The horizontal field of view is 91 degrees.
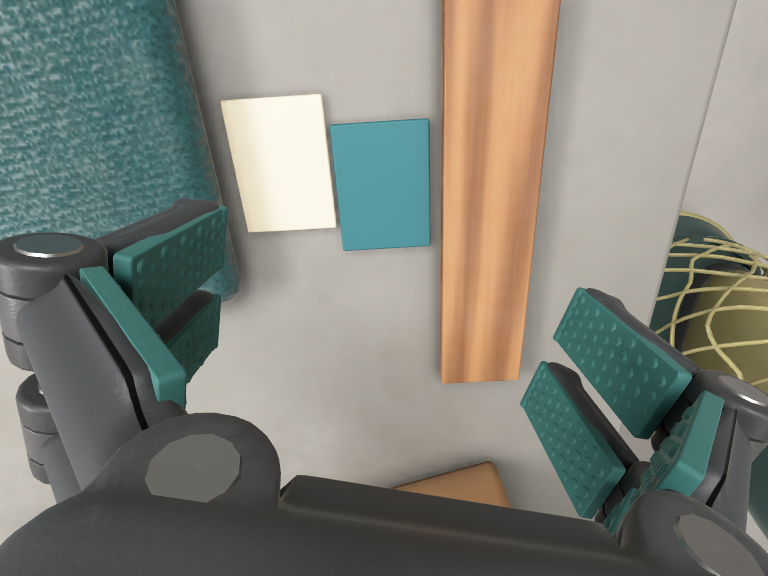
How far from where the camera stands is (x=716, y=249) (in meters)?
0.89

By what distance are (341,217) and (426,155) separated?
10.0 cm

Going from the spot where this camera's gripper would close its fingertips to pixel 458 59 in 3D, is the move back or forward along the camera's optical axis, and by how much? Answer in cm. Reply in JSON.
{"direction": "forward", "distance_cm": 17.6}

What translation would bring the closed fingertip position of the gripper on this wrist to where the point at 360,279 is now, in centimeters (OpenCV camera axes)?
(-2.8, -1.9, 27.8)

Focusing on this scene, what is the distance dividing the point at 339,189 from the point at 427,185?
0.08 metres

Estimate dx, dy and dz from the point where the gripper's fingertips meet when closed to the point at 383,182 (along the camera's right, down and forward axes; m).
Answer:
(-0.003, -0.110, 0.231)

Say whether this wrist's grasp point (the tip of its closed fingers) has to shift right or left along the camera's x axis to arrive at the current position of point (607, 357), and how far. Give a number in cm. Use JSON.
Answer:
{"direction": "right", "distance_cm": 5.9}

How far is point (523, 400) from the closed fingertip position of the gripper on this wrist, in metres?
0.06

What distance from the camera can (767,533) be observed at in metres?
0.60

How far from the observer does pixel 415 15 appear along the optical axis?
12.18 inches

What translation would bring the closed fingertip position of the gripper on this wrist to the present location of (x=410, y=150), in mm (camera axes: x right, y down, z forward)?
(22, -136, 219)

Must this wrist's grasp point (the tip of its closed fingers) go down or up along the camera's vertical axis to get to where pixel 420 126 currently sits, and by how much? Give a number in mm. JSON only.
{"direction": "up", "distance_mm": 154}

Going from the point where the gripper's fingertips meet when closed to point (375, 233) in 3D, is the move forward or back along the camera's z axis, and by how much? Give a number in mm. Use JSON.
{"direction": "forward", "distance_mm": 252}

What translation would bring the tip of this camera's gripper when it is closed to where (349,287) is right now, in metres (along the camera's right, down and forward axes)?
(-0.040, -0.010, 0.282)

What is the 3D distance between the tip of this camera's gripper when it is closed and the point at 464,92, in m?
0.26

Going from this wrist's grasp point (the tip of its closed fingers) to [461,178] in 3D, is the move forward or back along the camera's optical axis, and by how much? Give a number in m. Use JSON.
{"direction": "forward", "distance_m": 0.215}

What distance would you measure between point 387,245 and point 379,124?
0.372 feet

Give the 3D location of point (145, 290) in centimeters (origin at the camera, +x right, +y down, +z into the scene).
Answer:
(-4.8, 0.1, 7.7)

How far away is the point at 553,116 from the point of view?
342mm

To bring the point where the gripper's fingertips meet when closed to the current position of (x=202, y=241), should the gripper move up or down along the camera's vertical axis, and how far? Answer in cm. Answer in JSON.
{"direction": "up", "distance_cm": 2.2}
